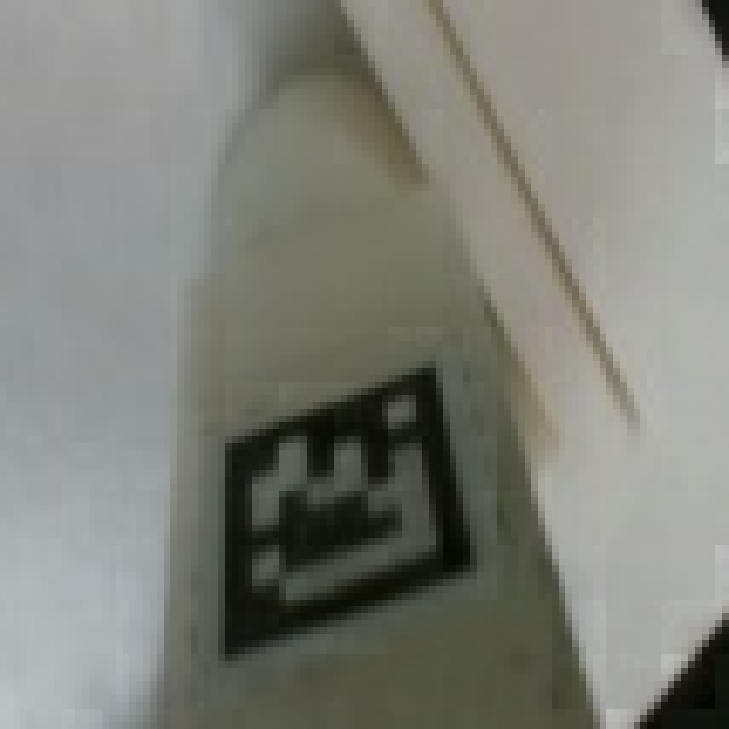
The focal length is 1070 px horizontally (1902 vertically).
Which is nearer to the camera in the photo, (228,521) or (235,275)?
(228,521)

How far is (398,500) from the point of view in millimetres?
91

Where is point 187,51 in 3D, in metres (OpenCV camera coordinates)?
(-0.024, -0.024, 0.144)

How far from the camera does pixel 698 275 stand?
13.1 centimetres

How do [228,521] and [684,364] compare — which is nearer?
[228,521]

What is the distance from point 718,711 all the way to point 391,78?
9.9 cm

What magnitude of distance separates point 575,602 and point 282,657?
0.067 meters

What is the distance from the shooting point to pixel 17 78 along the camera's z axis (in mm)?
142

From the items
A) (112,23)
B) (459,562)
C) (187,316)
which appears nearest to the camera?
(459,562)

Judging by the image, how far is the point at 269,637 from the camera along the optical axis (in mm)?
84

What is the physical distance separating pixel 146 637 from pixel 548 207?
76 millimetres

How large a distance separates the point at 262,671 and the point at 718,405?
7.5cm

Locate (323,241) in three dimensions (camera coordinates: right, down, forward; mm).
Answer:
(-5, -8, 121)

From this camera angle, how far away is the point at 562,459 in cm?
13.4

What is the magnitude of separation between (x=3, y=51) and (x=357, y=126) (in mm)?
48

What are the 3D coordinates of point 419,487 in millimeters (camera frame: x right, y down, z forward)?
(5, 6, 91)

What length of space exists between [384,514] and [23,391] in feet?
0.268

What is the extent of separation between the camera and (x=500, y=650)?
0.077 metres

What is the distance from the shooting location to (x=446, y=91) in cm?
12.2

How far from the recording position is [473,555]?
8.5 centimetres

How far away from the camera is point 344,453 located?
0.097 metres

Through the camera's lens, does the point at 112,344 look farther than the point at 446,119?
Yes

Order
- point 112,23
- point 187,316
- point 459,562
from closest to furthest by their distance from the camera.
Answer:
point 459,562 < point 187,316 < point 112,23
